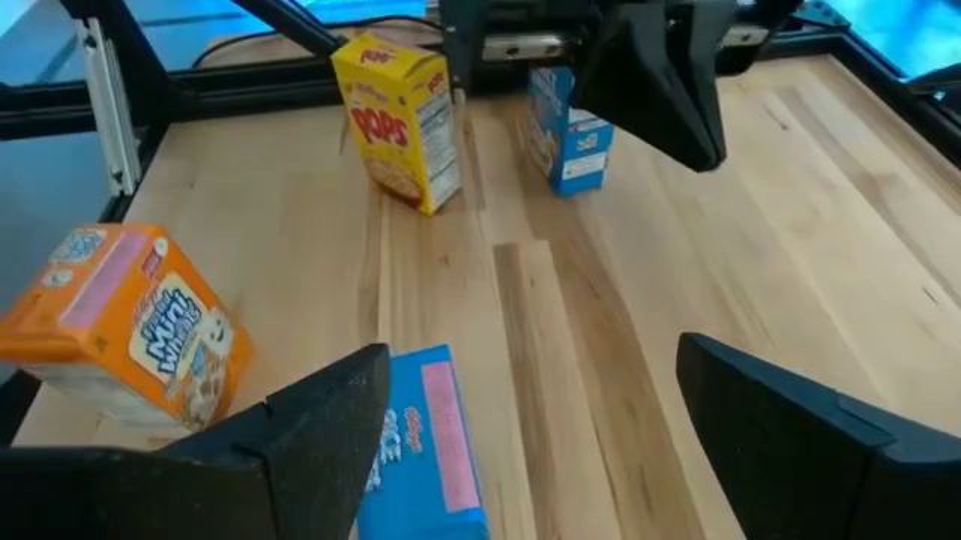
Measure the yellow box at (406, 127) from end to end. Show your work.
Physical size: about 13.4 cm
Edges: (382, 38), (430, 213)
Size in pixels = sqrt((430 - 382)^2 + (213 - 38)^2) = 181 px
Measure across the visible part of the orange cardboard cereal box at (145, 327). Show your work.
Physical size: about 12.4 cm
Edges: (40, 273), (239, 375)
Size in pixels = sqrt((239 - 40)^2 + (375 - 273)^2) = 224 px
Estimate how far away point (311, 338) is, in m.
0.341
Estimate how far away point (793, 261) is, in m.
0.364
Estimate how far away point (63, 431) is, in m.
0.306
